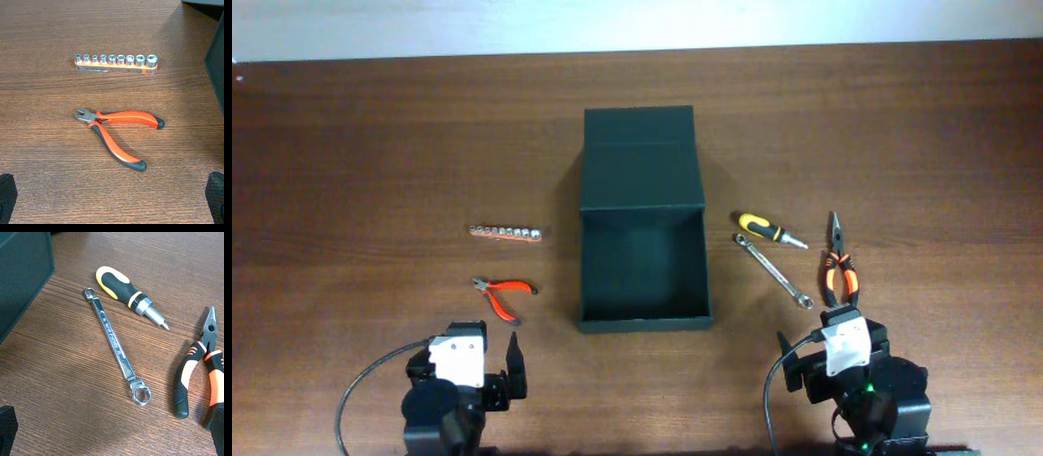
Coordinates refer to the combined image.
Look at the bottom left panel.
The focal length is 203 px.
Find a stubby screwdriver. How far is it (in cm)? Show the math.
Position in the image: (130, 296)
Edge pixels: (98, 268), (167, 329)
Size in the image = √((167 − 98)² + (329 − 268)²) = 92 px
Physical size ≈ 11.9 cm
Distance from the camera = focal length × physical size / size in the image = 203 × 11.9 / 92 = 26.3 cm
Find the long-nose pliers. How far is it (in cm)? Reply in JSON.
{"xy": [217, 380], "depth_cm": 20.6}
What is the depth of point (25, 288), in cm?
22.7
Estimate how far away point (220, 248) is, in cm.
38.2
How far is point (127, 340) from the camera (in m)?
0.239
